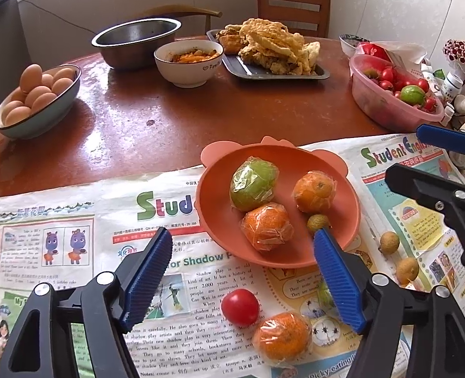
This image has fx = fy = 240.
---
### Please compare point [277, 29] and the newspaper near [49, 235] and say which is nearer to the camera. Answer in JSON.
{"value": "newspaper near [49, 235]"}

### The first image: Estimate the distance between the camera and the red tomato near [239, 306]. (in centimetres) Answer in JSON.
{"value_cm": 15.8}

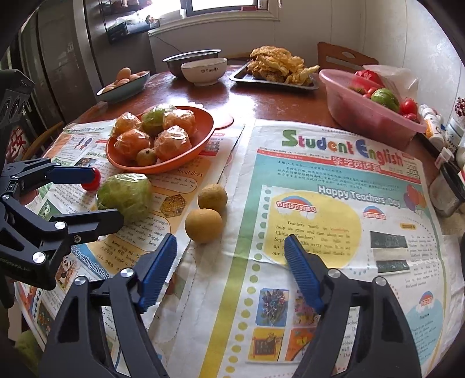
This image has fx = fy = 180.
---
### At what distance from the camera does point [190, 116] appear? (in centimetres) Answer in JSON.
{"value_cm": 19.0}

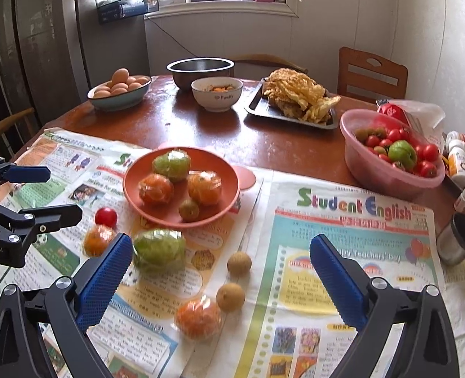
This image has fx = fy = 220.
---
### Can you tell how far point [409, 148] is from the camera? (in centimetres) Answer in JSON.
{"value_cm": 23.3}

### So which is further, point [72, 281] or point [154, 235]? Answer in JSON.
{"value": "point [154, 235]"}

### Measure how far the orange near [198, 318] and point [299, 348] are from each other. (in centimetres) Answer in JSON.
{"value_cm": 9.5}

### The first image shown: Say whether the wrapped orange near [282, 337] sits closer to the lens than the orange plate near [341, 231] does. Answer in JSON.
{"value": true}

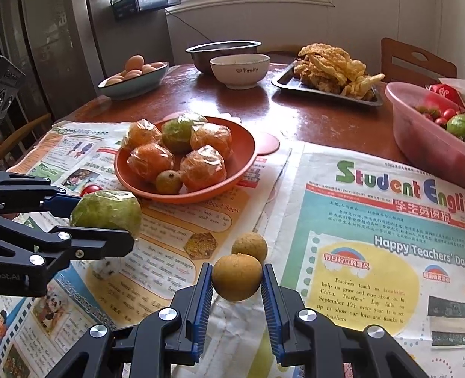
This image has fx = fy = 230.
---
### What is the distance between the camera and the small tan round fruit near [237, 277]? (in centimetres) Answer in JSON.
{"value_cm": 10.3}

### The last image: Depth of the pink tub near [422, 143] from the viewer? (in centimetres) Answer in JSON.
{"value_cm": 18.4}

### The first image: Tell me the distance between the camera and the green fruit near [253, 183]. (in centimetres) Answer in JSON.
{"value_cm": 20.3}

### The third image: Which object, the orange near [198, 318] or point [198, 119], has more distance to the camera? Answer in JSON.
{"value": "point [198, 119]"}

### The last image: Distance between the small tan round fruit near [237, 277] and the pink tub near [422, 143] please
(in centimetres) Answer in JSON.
{"value_cm": 23.9}

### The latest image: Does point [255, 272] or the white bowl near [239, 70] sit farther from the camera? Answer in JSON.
{"value": "white bowl near [239, 70]"}

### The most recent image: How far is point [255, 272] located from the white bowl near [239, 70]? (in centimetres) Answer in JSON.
{"value_cm": 36.0}

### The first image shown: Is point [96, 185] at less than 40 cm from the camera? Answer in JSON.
{"value": true}

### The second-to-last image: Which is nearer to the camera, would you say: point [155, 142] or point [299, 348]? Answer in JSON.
{"value": "point [299, 348]"}

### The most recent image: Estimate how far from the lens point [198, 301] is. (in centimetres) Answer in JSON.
{"value_cm": 8.4}

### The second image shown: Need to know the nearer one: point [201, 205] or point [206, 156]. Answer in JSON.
{"value": "point [201, 205]"}

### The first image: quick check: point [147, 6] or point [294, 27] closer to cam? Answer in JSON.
{"value": "point [147, 6]"}

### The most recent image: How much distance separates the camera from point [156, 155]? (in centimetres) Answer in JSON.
{"value_cm": 20.0}

